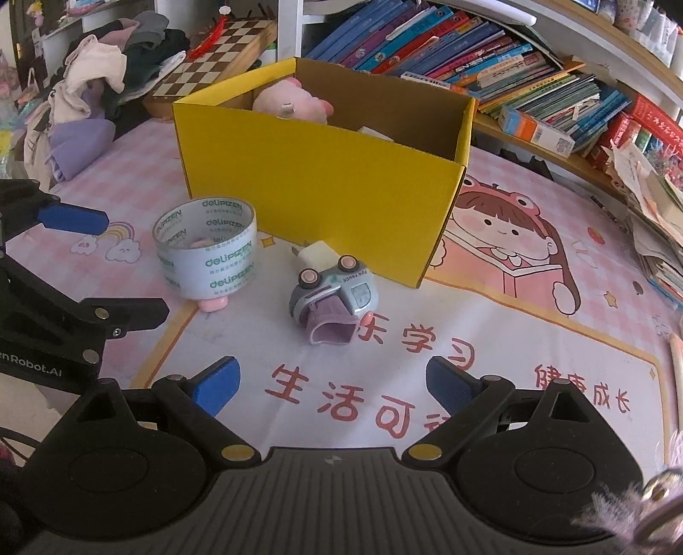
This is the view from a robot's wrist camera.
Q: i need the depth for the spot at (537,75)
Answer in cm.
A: 39.3 centimetres
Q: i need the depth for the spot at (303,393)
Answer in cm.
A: 19.8 centimetres
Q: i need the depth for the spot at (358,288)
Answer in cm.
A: 20.8 centimetres
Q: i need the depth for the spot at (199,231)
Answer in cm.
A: 26.3 centimetres
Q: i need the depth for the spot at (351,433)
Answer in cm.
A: 18.3 centimetres
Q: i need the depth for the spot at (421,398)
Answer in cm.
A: 20.0 centimetres
